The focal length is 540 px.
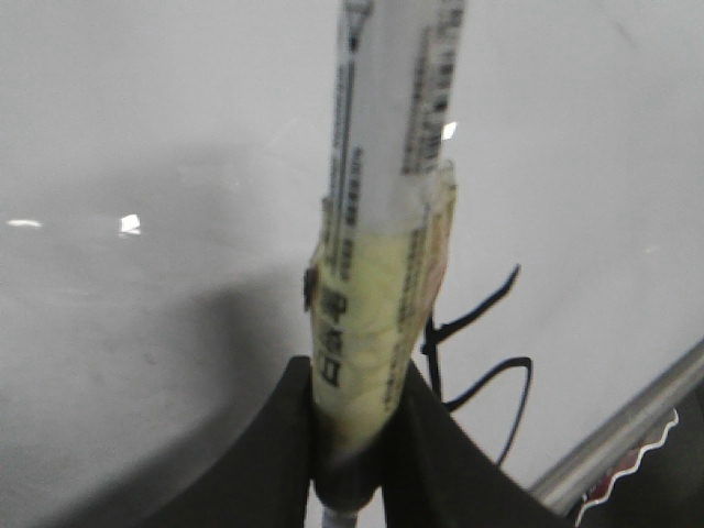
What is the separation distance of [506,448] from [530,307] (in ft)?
0.18

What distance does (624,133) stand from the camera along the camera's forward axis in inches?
9.08

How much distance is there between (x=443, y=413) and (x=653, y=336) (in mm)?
223

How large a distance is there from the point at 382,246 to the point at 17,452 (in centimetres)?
9.2

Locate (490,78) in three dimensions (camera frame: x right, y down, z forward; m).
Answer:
(0.045, -0.054, 0.180)

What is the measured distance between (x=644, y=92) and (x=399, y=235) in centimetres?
20.7

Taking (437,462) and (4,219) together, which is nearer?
(437,462)

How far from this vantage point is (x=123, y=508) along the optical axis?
127mm

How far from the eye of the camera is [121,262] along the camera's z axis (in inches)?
4.71

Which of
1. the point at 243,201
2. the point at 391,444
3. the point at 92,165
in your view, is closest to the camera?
the point at 391,444

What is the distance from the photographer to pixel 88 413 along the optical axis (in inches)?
4.71

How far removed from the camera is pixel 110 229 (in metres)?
0.12

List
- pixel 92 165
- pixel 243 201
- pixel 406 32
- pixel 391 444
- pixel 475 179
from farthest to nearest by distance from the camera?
pixel 475 179
pixel 243 201
pixel 92 165
pixel 391 444
pixel 406 32

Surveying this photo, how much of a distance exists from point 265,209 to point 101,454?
0.221 ft

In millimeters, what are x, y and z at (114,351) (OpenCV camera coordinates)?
(-53, 24, 121)

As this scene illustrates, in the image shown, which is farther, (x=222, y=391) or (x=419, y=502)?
(x=222, y=391)

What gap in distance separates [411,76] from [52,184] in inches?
3.16

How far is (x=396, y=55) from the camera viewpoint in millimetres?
67

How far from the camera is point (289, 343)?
0.15 meters

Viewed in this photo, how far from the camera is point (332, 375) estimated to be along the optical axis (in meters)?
0.09

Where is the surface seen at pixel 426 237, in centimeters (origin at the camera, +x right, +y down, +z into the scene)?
(1.1, -0.1, 8.2)

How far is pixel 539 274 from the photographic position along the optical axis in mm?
209

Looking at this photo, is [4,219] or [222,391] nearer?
[4,219]
